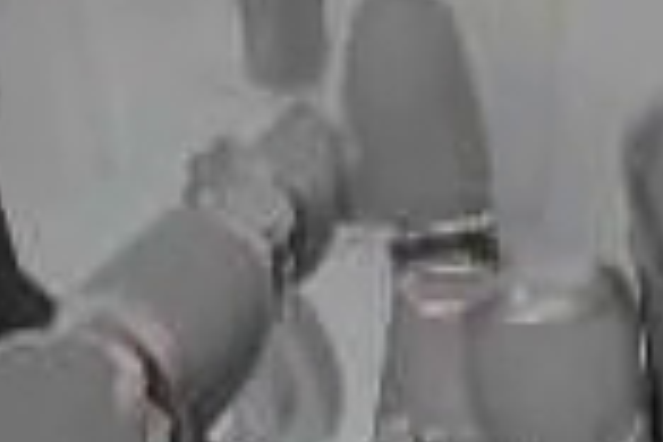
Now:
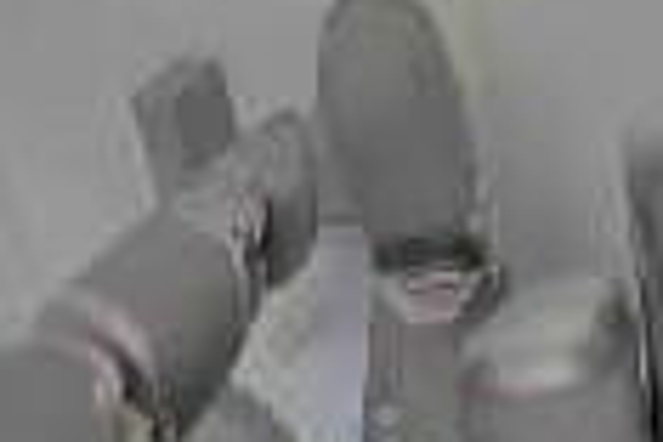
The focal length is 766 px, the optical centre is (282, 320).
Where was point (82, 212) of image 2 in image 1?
[162, 77]
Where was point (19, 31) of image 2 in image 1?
out of view
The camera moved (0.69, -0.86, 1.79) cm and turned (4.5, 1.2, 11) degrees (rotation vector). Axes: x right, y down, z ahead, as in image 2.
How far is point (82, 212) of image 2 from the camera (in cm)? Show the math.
Same point in image 1: (162, 77)
Lens distortion: too large to triangulate
Depth ≈ 22.3 cm
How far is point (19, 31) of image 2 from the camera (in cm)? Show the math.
Same point in image 1: out of view, so can't triangulate
Depth ≈ 19.7 cm
